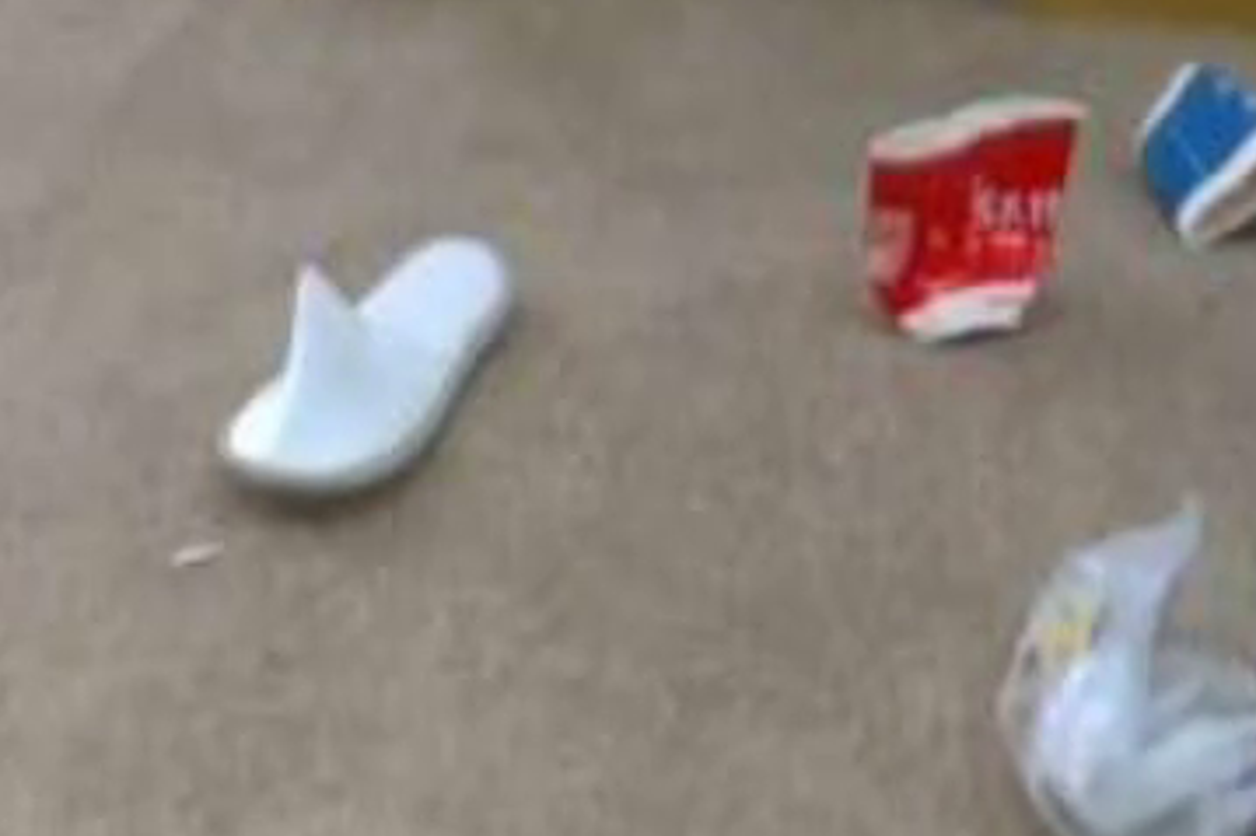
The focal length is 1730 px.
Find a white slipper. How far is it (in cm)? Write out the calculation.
Location: (355, 411)
Endpoints: (291, 325), (452, 402)
Size in the image = sqrt((452 - 291)^2 + (402 - 325)^2) = 178 px
True size ≈ 9.5 cm
Distance from the camera = focal length * true size / size in the image = 1730 * 9.5 / 178 = 92.3 cm
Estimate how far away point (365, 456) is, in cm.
91.3
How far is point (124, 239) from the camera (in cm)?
116.1
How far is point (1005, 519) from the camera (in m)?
0.92
